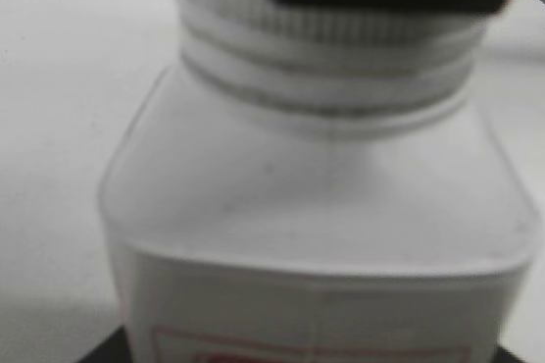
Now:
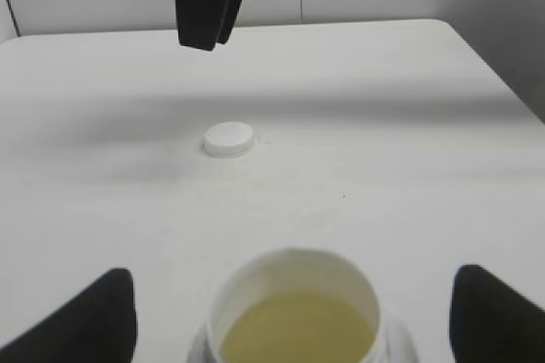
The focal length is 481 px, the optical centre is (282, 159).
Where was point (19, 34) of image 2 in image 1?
out of view
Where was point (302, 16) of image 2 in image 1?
out of view
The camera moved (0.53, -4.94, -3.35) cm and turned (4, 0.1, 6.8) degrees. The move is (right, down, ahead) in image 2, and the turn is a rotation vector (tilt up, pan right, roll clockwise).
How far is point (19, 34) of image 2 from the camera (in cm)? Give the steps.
Match in image 1: out of view, so can't triangulate
Depth: about 66.3 cm
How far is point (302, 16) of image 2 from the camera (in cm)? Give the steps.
Match in image 1: out of view, so can't triangulate
Depth: about 62.9 cm
